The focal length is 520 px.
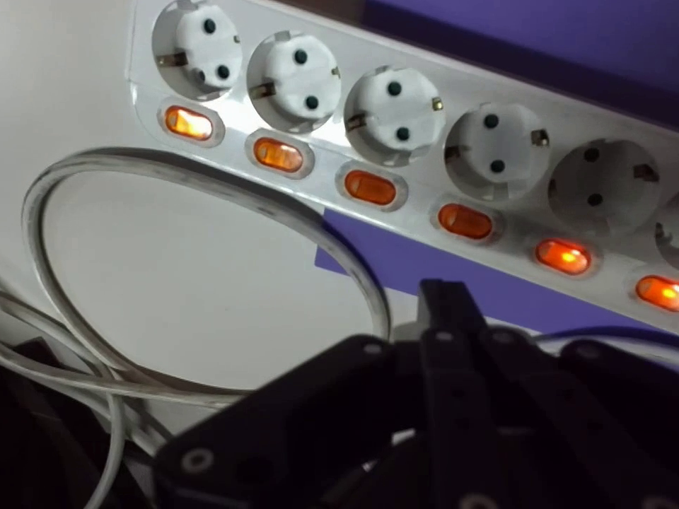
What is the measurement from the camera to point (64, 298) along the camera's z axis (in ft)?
1.10

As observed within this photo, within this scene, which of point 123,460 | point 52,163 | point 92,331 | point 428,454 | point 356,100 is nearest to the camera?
point 428,454

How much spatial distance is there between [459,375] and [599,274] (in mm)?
135

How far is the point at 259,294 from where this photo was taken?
0.30m

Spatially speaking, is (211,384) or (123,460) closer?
(211,384)

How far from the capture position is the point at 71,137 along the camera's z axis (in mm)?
286

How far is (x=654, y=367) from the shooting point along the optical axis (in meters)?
0.12

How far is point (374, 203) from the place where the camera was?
8.65 inches

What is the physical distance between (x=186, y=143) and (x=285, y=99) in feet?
0.16

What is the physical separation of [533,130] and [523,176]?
0.02m

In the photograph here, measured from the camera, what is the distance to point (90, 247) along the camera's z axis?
1.025 ft

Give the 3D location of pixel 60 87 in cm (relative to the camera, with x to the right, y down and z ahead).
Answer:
(-14.6, -8.7, 27.5)

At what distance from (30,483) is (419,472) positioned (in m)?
0.36

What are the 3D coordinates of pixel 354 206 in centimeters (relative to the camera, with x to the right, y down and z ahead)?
(0.7, -2.1, 22.3)

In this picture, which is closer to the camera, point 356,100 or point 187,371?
point 356,100

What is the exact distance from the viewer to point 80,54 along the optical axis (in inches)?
10.43

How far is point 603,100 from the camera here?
0.22 meters

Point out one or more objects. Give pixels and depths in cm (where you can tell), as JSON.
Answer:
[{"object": "long white power strip", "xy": [391, 124], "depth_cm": 22.0}, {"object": "purple sheet", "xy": [435, 272]}]
